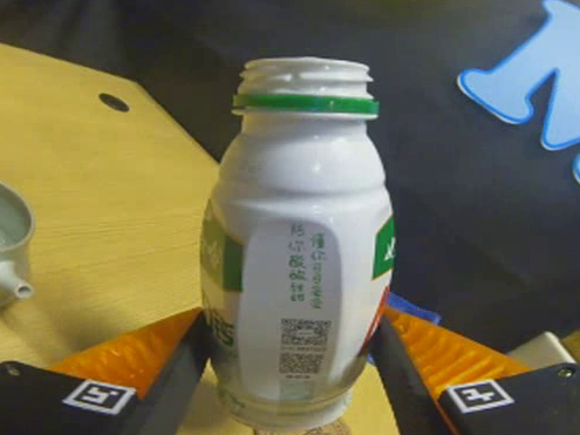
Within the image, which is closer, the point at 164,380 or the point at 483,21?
the point at 164,380

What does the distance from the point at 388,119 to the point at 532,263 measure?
30.5 cm

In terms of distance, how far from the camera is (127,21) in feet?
1.743

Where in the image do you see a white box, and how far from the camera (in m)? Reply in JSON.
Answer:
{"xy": [550, 352], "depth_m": 0.418}

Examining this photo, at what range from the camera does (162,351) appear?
107mm

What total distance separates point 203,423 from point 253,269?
161mm

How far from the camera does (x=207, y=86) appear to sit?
558mm

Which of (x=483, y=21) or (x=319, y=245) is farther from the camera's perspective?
(x=483, y=21)

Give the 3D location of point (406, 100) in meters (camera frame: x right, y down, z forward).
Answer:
(0.156, -0.174, 0.458)

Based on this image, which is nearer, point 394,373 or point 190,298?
point 394,373

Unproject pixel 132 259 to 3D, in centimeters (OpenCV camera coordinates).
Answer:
(-11.3, 3.7, 25.4)

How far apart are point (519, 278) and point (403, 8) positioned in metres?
0.461

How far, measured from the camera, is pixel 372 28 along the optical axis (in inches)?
18.03

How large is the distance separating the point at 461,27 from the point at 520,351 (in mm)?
544

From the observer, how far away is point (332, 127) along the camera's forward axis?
0.088 metres

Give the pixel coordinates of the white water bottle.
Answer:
[298, 252]

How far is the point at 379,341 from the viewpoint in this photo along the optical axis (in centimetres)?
12.6

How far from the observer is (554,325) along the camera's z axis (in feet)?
1.444

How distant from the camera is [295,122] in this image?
86 mm
